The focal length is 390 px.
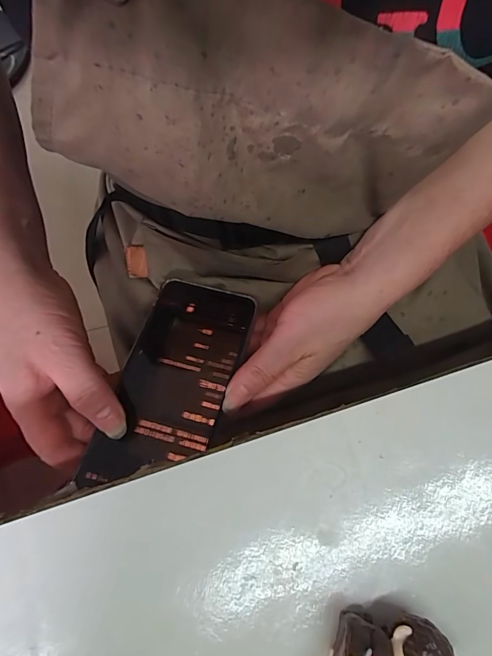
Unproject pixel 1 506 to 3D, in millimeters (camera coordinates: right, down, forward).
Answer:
(-304, 224, 515)

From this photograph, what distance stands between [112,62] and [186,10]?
0.034 metres

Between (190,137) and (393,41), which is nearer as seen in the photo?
(393,41)

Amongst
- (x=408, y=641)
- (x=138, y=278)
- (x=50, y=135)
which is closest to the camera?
(x=408, y=641)

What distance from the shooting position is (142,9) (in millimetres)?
139

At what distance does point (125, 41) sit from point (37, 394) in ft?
0.620

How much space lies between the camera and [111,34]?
0.476 feet

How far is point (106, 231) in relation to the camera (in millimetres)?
335

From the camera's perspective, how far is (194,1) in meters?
0.139

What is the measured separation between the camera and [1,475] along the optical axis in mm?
522

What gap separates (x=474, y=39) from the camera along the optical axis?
0.495ft

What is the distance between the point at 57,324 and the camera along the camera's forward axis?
23.4 centimetres

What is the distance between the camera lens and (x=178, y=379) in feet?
0.879

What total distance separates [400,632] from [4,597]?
0.144 meters

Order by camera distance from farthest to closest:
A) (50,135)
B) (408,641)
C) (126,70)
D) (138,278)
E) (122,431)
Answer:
1. (138,278)
2. (122,431)
3. (50,135)
4. (126,70)
5. (408,641)

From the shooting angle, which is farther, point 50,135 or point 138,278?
point 138,278

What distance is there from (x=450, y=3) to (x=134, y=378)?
254mm

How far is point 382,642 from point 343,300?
167 millimetres

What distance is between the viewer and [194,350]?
0.277 meters

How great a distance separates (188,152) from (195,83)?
0.028 metres

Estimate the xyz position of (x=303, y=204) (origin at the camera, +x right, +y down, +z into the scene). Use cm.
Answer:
(3.4, -7.2, 22.6)

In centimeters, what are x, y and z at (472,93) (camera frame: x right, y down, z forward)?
(9.3, -9.6, 15.3)

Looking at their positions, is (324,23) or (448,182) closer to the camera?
(324,23)
